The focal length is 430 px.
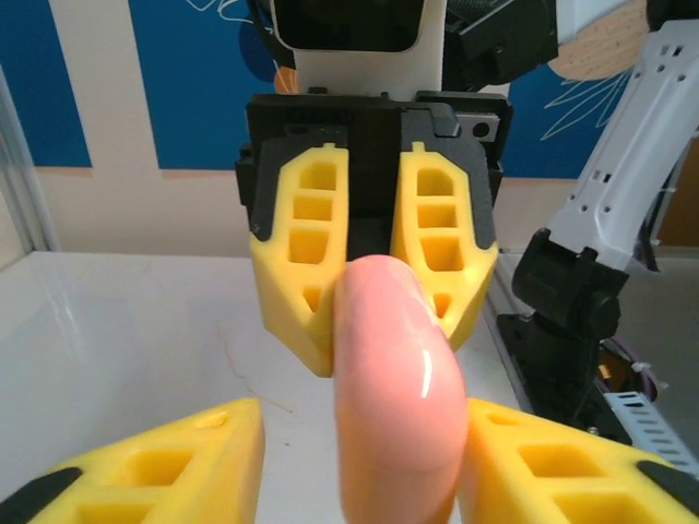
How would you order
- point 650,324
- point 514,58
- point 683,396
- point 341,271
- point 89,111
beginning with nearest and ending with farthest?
point 341,271
point 514,58
point 683,396
point 650,324
point 89,111

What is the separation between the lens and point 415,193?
0.123 m

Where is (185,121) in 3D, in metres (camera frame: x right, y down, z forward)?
(-0.257, -0.214, 0.664)

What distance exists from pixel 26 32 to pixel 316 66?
70.6 cm

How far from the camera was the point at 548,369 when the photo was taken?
427mm

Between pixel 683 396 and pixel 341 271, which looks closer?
pixel 341 271

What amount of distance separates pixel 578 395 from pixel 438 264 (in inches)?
14.43

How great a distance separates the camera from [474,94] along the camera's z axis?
0.154m

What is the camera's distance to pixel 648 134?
0.334 meters

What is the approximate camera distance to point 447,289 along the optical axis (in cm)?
10.8

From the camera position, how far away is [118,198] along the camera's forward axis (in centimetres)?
72.2

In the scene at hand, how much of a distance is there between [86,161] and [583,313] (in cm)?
74.4

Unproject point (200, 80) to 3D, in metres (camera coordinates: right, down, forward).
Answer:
(-0.224, -0.268, 0.637)

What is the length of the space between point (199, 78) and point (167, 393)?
457 mm

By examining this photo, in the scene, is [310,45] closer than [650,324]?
Yes

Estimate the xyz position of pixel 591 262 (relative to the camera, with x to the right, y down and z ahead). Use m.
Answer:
(0.200, 0.002, 0.355)

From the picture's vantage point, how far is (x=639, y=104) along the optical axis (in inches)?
13.39

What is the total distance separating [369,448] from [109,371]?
0.476 m

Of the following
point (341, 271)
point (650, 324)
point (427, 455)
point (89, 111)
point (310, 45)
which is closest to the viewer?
point (427, 455)

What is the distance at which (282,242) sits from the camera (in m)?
0.113

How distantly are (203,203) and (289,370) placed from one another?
0.382 m

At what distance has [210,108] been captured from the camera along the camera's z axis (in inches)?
25.73

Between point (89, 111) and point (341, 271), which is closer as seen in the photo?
point (341, 271)
